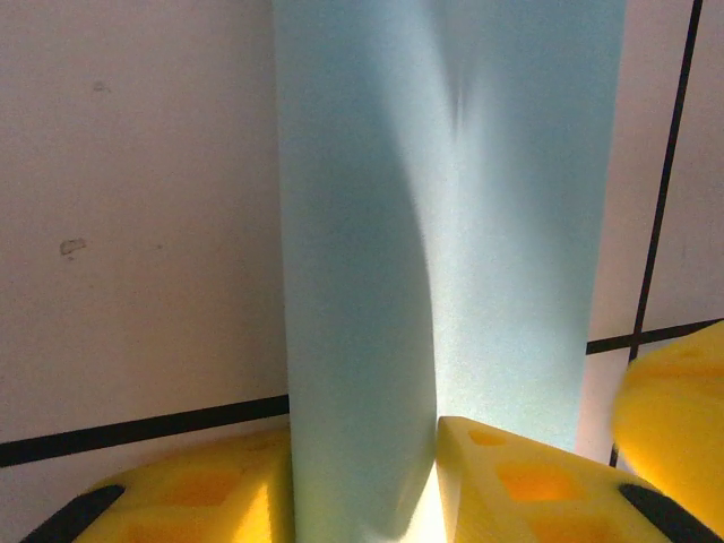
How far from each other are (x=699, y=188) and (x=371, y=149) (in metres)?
0.116

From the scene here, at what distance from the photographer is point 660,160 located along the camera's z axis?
0.121 m

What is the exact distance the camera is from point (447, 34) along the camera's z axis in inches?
3.17

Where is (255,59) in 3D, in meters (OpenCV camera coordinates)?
(-0.017, -0.034, 0.071)

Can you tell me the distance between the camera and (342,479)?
7.7 cm

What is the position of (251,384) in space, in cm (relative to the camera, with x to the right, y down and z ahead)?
(-2.0, 2.0, 8.2)

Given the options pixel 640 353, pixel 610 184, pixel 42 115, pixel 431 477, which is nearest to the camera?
pixel 42 115

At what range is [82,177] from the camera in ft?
0.209

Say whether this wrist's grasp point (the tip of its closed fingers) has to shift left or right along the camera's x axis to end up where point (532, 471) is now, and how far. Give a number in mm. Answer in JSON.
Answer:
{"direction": "right", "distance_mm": 26}

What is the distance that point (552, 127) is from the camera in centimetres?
9.9

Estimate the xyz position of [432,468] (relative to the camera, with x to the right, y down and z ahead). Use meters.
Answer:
(0.014, 0.039, 0.088)

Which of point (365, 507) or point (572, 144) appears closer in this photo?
point (365, 507)

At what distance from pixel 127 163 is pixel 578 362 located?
118 mm

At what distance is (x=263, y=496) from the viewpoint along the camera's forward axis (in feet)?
0.209

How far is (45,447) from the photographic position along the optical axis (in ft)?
0.227

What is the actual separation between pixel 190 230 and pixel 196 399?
30 millimetres

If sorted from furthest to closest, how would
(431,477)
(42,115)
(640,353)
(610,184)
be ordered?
(640,353) → (610,184) → (431,477) → (42,115)

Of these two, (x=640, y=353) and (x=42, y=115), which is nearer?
(x=42, y=115)

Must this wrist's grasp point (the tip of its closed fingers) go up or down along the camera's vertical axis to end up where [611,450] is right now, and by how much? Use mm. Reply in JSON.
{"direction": "down", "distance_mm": 22}

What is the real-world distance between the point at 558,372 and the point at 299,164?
0.089m

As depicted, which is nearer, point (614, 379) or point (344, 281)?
point (344, 281)

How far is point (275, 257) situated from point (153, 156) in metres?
0.025

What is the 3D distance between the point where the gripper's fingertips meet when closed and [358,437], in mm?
18

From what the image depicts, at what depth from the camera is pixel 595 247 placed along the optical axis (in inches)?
4.57

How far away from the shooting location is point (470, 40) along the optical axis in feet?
0.277

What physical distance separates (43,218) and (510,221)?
86 mm

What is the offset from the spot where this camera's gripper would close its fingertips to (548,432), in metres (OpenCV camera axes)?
(0.050, 0.009, 0.027)
